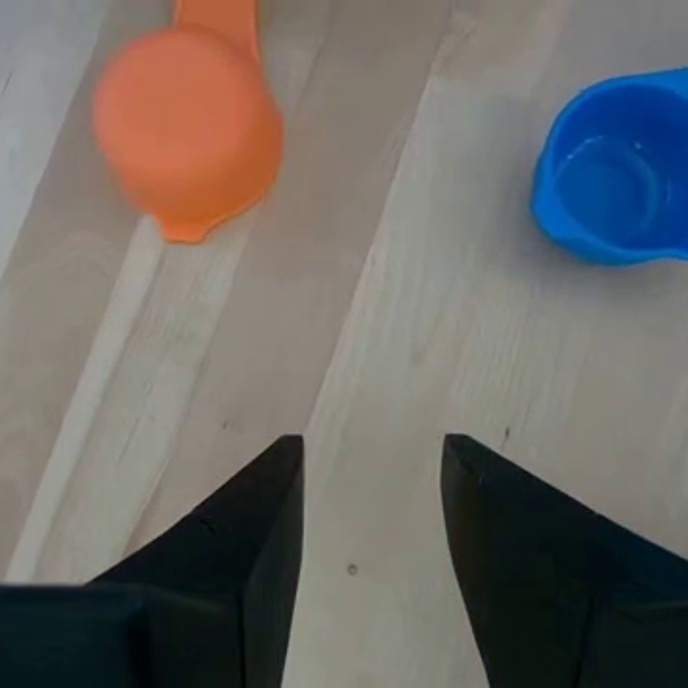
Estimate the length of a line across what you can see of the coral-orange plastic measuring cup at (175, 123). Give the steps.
Actual span ≈ 7.3 cm
Opposite edges: (99, 140), (274, 102)
Span in pixels = sqrt((274 - 99)^2 + (140 - 102)^2) = 179 px
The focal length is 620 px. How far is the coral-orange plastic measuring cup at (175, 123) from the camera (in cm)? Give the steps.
Depth = focal length * actual span / span in pixels = 620 * 7.3 / 179 = 25.3 cm
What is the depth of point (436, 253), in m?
0.27
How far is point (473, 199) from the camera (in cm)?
27.3
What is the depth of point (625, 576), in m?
0.06
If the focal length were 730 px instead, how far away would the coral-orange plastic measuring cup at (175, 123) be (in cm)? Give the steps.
Depth = focal length * actual span / span in pixels = 730 * 7.3 / 179 = 29.8 cm
